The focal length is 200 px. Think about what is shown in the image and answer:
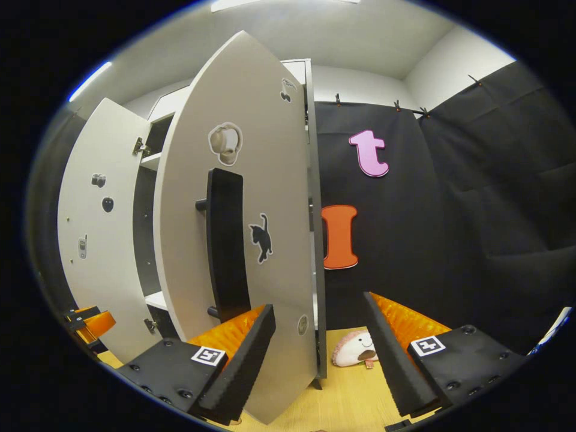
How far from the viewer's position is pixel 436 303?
0.67 meters

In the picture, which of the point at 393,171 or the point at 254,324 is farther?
the point at 393,171

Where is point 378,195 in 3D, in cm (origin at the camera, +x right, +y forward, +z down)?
(41.0, 80.7, -11.0)

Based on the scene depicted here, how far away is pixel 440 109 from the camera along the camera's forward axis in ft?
2.23

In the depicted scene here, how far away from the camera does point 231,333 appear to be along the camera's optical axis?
9.6 centimetres

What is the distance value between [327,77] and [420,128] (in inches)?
36.93

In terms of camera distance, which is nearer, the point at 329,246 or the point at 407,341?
the point at 407,341

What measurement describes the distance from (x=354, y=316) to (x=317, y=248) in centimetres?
69.4

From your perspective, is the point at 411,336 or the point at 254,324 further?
the point at 254,324

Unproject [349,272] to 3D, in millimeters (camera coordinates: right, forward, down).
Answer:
(270, 792, 285)

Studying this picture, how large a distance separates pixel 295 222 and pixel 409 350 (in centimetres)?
25.5

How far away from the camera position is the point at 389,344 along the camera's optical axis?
6.9 centimetres

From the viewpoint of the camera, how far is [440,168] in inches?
29.57

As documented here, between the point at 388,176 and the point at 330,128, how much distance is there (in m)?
0.40

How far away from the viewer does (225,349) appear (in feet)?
0.25

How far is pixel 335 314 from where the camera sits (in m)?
0.78

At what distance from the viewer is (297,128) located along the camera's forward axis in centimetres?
33.8

